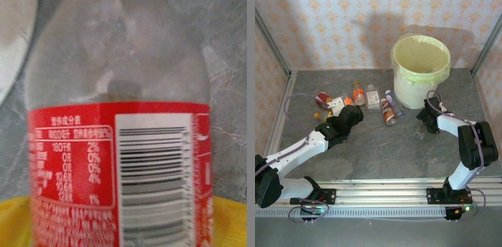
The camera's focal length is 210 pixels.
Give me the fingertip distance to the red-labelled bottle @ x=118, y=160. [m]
0.047
